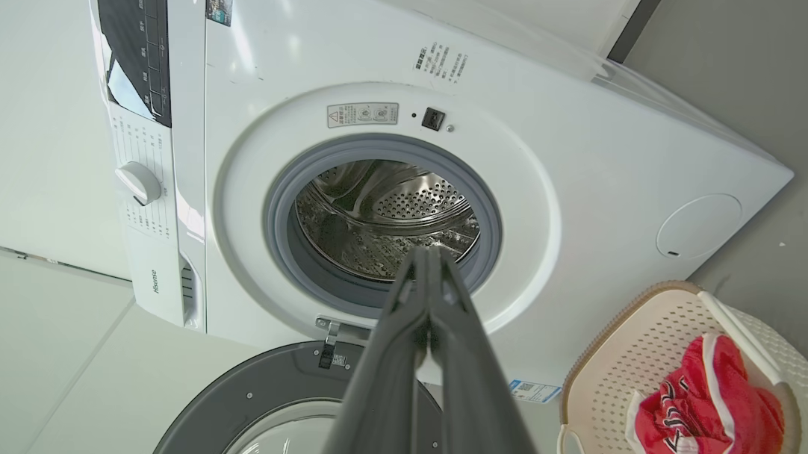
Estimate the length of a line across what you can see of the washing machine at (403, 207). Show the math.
Physical size ≈ 88.2 cm
Opposite edges: (126, 238), (782, 165)
Size in the image = sqrt((782 - 126)^2 + (238 - 165)^2) = 660 px
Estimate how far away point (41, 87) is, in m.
0.985
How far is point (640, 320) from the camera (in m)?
0.504
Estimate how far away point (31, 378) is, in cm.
103.0
